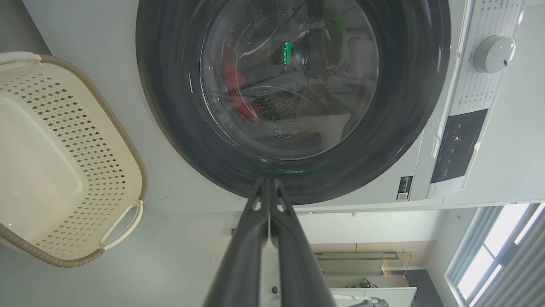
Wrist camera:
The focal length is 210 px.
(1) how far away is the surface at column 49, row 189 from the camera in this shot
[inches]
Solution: About 14.3 inches.
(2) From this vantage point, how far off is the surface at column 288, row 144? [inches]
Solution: The camera is 15.7 inches from the surface at column 288, row 144.
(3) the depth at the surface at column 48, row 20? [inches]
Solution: Roughly 12.1 inches.
